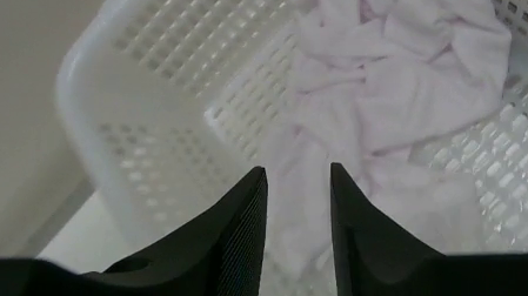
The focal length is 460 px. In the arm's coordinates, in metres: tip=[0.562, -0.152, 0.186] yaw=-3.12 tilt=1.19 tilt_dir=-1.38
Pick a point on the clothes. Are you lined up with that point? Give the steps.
Clothes: at (393, 53)
Where the gripper would land if lowered vertically: (409, 210)
Offset right in the picture ≈ -0.004 m
Offset up in the picture ≈ 0.106 m
Picture right, in the arm's axes = (cos(yaw), sin(yaw)) = (cos(-3.12), sin(-3.12)) = (-1.000, -0.022)
Picture up, in the arm's axes = (-sin(yaw), cos(yaw)) = (0.022, -1.000)
Move = offset right · picture right + offset up · picture up = -0.004 · (-1.000, -0.022) + 0.106 · (0.022, -1.000) = (0.006, -0.106) m
New position = tip + move = (0.562, -0.152) + (0.006, -0.106) = (0.568, -0.258) m
Length of the move = √(0.006² + (-0.106)²) = 0.106 m
Lined up (within 0.02 m)? 0.106 ≥ 0.02, so no
